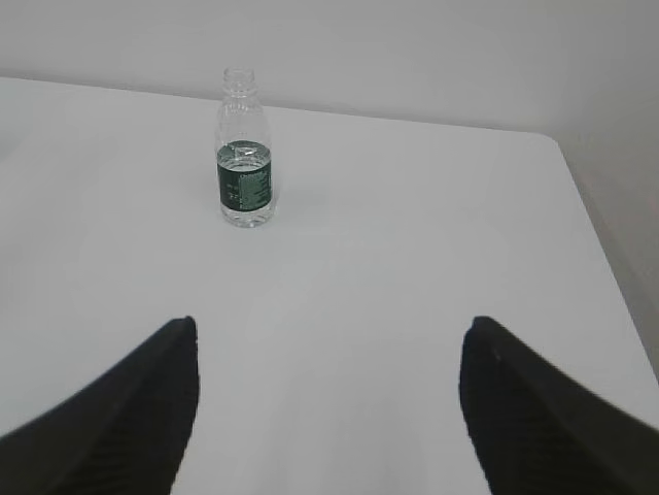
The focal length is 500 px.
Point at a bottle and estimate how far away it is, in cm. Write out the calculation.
Location: (243, 133)
Edges: (239, 69), (247, 226)
Span in the image = √((247 − 239)² + (226 − 69)²) = 157 px
Actual span ≈ 16.8 cm
Depth = focal length × actual span / span in the image = 500 × 16.8 / 157 = 53.5 cm
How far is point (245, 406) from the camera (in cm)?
40.1
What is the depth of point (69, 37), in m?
0.78
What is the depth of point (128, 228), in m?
0.55
